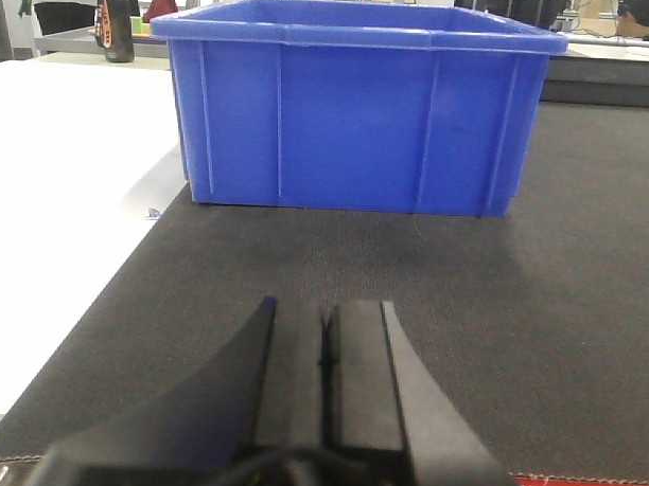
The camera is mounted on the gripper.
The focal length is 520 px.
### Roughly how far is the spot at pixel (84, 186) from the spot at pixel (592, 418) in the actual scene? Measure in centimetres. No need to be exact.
51 cm

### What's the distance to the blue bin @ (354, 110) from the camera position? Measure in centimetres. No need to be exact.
46 cm

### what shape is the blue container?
a rectangular box with slightly tapered sides

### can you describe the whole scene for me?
a blue plastic bin sits on a flat, dark grey surface that looks like a conveyor belt, with a bright white area along the left. the dark gripper pokes in from the bottom of the view. behind the bin there's some clutter, including a black and orange object and some cardboard-coloured things.

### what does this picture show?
a robot gripper's view of a blue plastic bin sitting on a dark, flat surface in a cluttered workspace.

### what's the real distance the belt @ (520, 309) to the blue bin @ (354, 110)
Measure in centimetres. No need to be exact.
22 cm

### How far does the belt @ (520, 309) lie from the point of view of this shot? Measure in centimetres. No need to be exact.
38 cm

